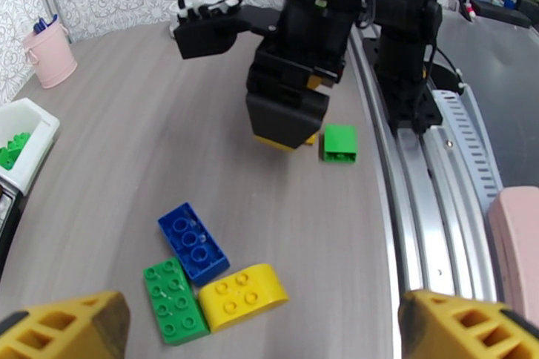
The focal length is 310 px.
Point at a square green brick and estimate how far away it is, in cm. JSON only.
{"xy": [339, 143], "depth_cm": 28.9}
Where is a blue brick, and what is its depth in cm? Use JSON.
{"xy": [193, 242], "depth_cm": 23.2}
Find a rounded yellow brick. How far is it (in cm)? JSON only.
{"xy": [242, 297], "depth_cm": 20.2}
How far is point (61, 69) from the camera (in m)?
0.490
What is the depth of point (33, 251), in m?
0.259
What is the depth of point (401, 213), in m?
0.250
